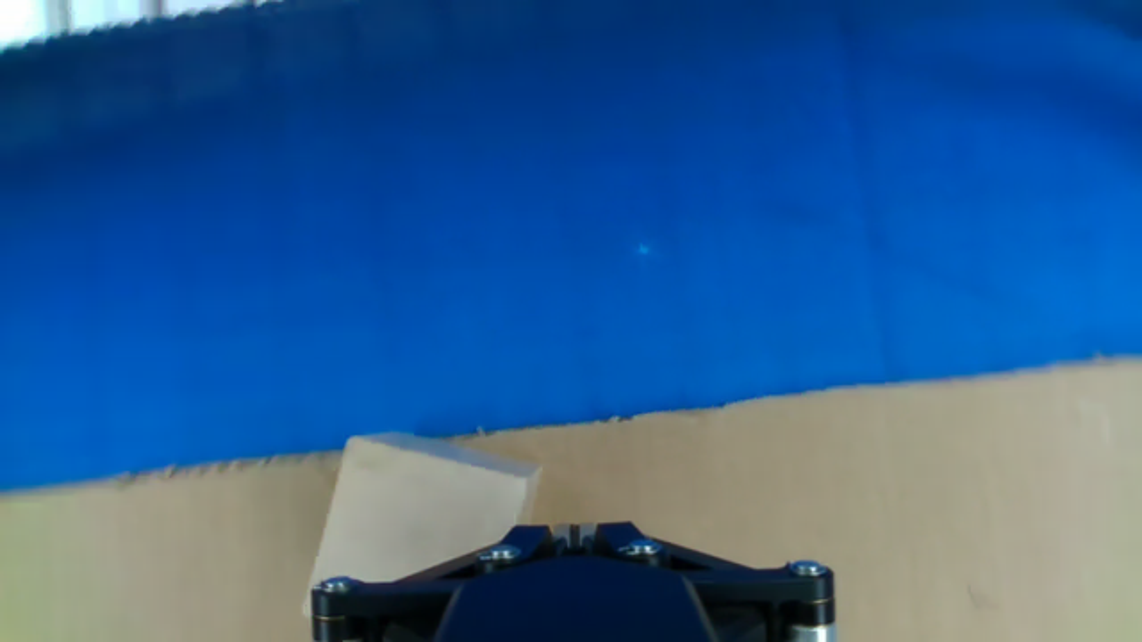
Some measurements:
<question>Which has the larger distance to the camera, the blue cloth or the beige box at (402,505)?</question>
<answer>blue cloth</answer>
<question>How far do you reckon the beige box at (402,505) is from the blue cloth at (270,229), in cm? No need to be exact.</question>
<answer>14</answer>
